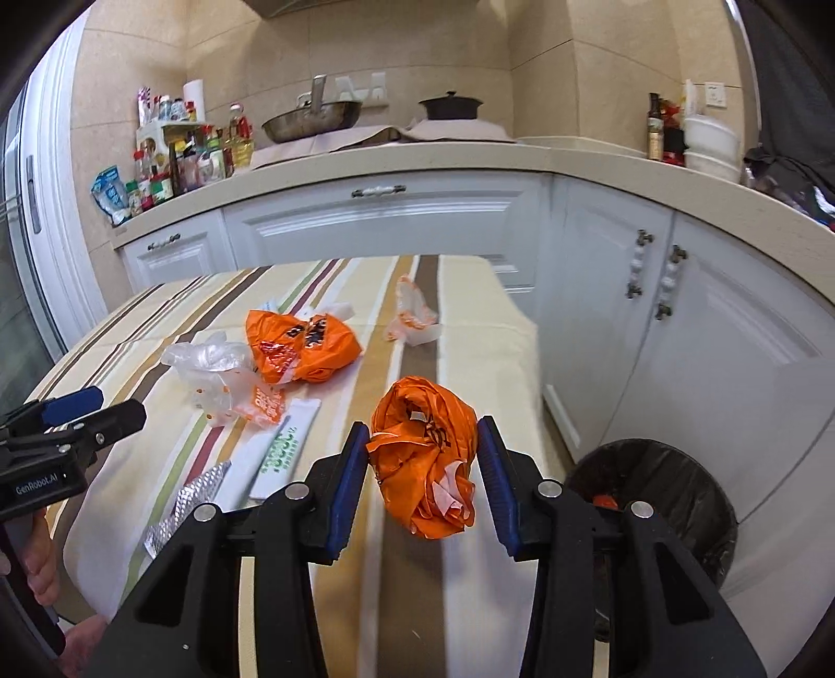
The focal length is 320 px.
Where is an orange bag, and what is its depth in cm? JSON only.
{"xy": [421, 448], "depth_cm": 10.2}
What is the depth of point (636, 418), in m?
0.473
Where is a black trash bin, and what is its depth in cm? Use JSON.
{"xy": [633, 469], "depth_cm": 36.8}
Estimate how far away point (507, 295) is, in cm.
34.4
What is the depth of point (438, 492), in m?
0.093
